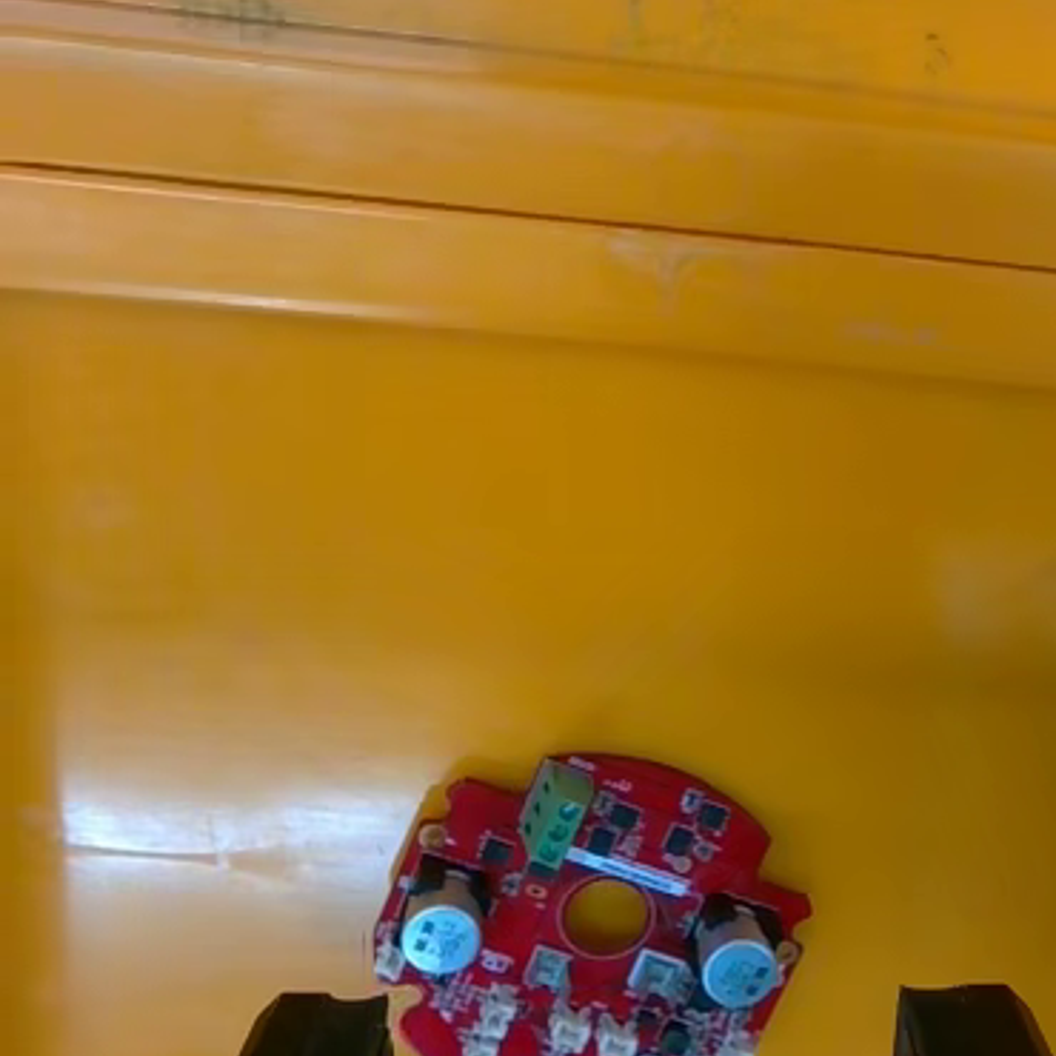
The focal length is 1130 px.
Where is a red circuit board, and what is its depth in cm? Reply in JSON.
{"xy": [683, 849], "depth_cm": 24.4}
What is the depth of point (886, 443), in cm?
21.9
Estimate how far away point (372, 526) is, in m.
0.220
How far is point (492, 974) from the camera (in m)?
0.245
